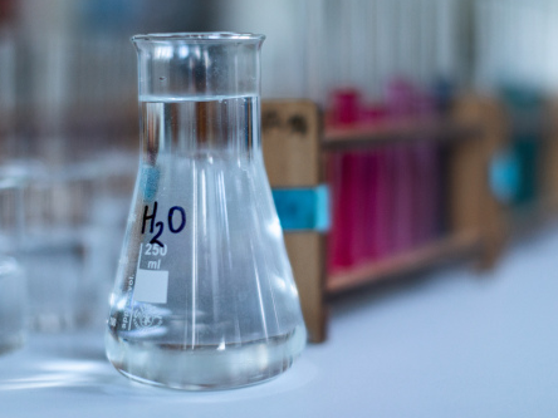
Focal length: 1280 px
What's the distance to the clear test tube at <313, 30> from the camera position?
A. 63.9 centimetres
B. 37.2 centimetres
A
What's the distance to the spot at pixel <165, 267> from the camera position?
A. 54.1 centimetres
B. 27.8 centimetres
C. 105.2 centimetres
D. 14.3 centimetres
A
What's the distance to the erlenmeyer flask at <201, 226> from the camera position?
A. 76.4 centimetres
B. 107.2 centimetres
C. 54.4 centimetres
C
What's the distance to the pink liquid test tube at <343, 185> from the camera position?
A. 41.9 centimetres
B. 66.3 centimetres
B
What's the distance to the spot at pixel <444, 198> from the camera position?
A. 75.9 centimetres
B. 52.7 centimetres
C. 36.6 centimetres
A
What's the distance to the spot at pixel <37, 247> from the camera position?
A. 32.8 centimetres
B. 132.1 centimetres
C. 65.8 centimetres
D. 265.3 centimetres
C
